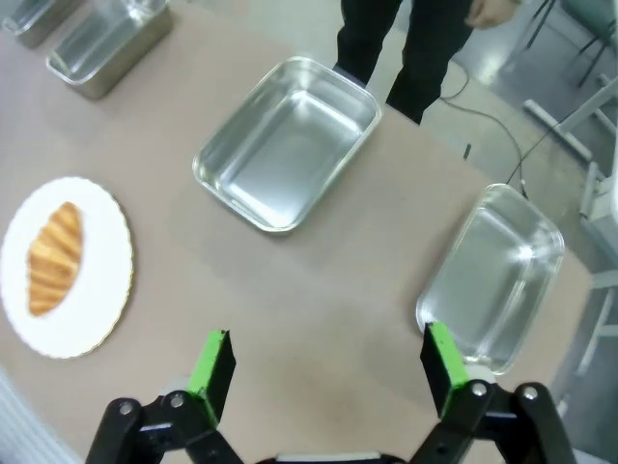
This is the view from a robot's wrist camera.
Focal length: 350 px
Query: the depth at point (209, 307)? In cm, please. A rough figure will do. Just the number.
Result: 36
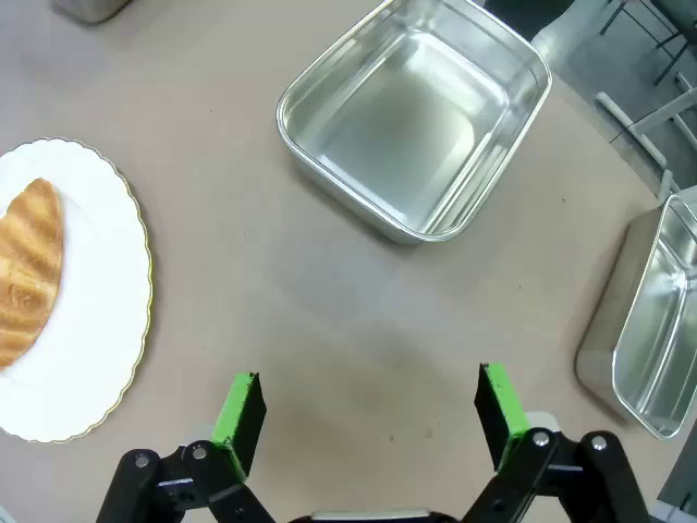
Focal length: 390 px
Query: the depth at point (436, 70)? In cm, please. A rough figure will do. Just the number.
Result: 28
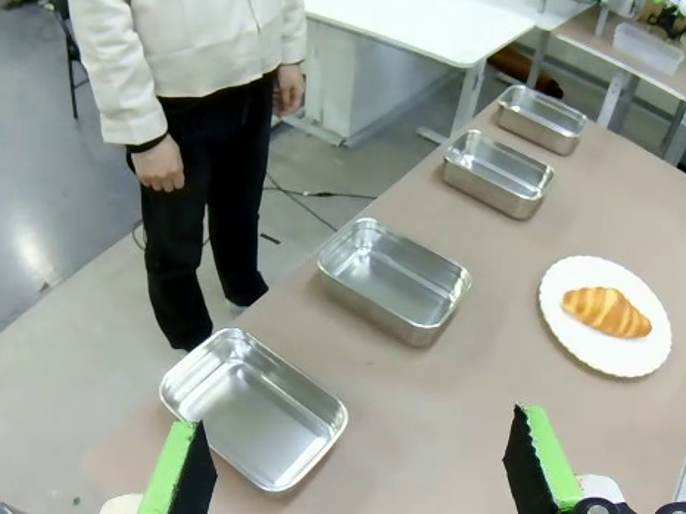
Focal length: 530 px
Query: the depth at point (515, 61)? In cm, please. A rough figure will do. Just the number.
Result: 290
